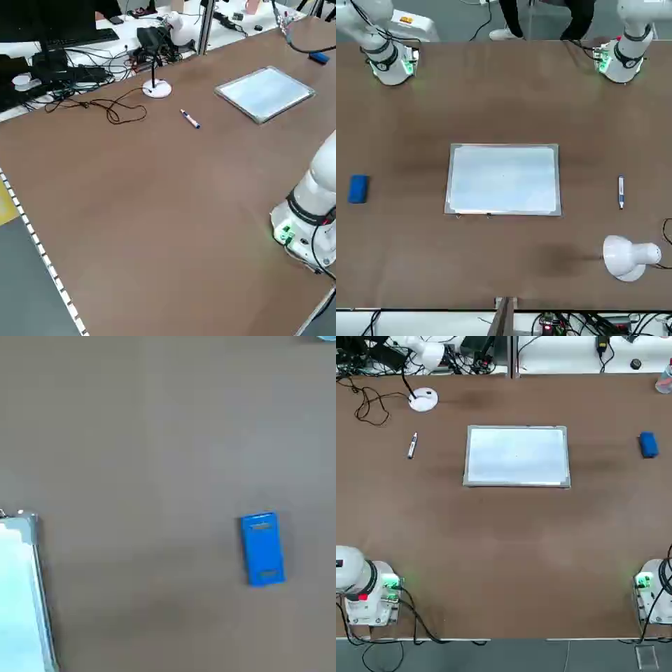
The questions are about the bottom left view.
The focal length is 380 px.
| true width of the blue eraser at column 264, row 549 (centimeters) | 6 |
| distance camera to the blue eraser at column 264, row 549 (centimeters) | 57 |
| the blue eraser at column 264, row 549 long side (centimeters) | 11 |
